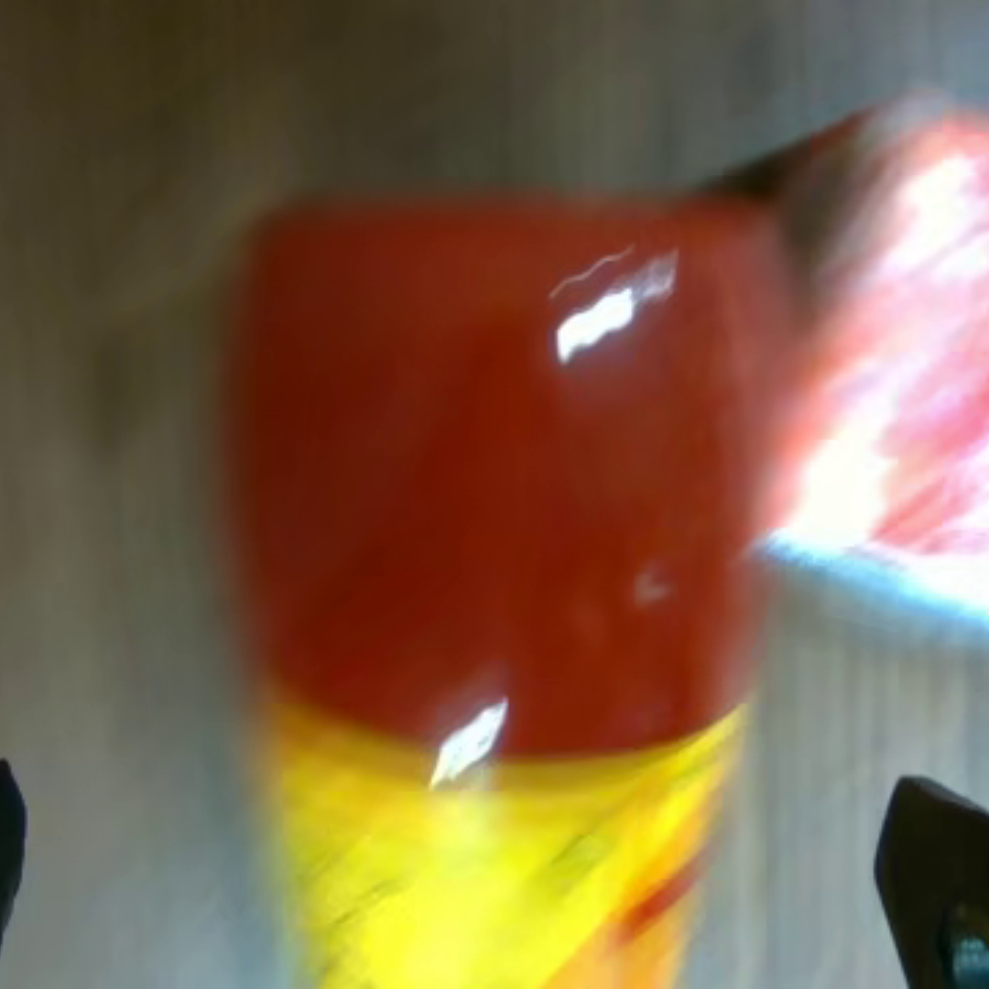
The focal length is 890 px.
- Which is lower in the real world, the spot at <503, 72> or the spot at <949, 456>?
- the spot at <503, 72>
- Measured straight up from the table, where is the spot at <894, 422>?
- about 27 mm
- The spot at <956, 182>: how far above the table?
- about 26 mm
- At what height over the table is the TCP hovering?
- about 49 mm
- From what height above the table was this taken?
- about 136 mm
